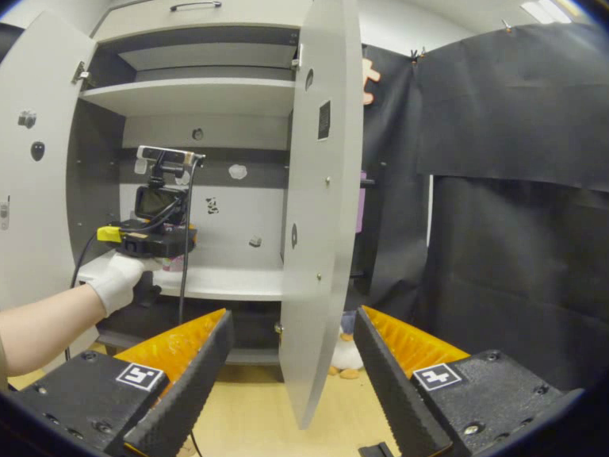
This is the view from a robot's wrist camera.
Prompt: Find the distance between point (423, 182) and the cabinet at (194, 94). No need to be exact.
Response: Close to 104 cm.

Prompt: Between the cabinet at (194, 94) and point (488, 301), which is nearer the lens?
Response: The cabinet at (194, 94) is nearer.

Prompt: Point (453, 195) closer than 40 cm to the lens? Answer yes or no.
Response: no

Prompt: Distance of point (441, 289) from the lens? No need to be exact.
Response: Depth: 91 cm.

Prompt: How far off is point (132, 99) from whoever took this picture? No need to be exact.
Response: It's 41 cm away.

